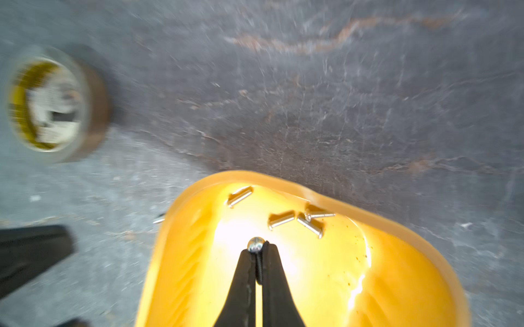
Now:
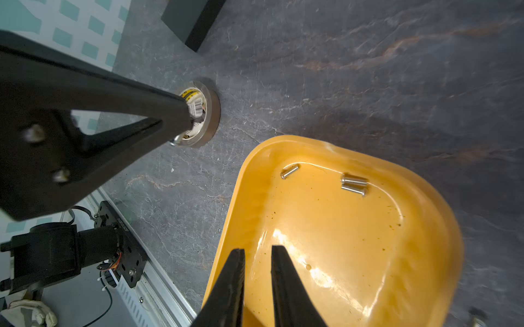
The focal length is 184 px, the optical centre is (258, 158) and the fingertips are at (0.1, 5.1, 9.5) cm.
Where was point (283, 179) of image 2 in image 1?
[231, 209]
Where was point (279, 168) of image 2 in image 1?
[225, 192]
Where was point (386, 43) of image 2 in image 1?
[341, 21]
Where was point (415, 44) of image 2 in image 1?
[372, 28]
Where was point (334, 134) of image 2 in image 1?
[281, 140]
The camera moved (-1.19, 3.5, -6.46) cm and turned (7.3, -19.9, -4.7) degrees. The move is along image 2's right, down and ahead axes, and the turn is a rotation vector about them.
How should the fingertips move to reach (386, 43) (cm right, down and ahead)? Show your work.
In image 1: (341, 21)
Lens distortion: small
Corrected for the turn = (341, 21) rotated by (-7.3, 19.9, 4.7) degrees = (436, 36)
Disparity in x = 436 - 386 = 50 px
Pixels from centre = 436 - 258 = 178 px
Depth = (focal length * move right - pixels from centre * move ahead) / disparity = (184 * (-1.19) - 178 * (-6.46)) / 50 = (-218.96 - (-1149.88)) / 50 = 930.92 / 50 = 18.6 cm
Right of the camera ~ 13.1 cm
Down from the camera ~ -11.0 cm
From the fingertips = (right, down, depth) - fingertips = (13.1, -11.0, 18.6) - (0.1, 5.1, 9.5) = (13.0, -16.1, 9.1) cm
Between the fingers? no
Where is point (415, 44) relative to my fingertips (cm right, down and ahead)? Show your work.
In image 1: (372, 28)
Lens distortion: small
Corrected for the turn = (372, 28) rotated by (-7.3, 19.9, 4.7) degrees = (486, 37)
Disparity in x = 486 - 415 = 71 px
Pixels from centre = 486 - 258 = 228 px
Depth = (focal length * move right - pixels from centre * move ahead) / disparity = (184 * (-1.19) - 228 * (-6.46)) / 71 = (-218.96 - (-1472.88)) / 71 = 1253.92 / 71 = 17.7 cm
Right of the camera ~ 15.3 cm
Down from the camera ~ -10.4 cm
From the fingertips = (right, down, depth) - fingertips = (15.3, -10.4, 17.7) - (0.1, 5.1, 9.5) = (15.2, -15.5, 8.2) cm
Between the fingers? no
